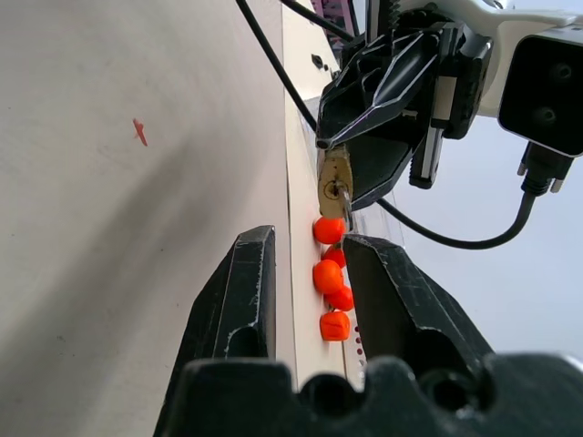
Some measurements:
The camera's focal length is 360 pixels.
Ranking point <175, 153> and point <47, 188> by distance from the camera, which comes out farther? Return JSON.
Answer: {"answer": "point <175, 153>"}
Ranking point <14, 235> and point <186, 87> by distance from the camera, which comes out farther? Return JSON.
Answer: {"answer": "point <186, 87>"}
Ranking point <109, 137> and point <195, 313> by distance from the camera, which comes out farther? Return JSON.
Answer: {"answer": "point <109, 137>"}
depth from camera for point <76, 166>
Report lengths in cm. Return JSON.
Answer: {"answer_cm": 15.5}
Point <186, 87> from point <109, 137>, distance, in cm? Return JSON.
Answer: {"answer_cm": 8.9}
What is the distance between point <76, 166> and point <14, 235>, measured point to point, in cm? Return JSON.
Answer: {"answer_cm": 4.2}
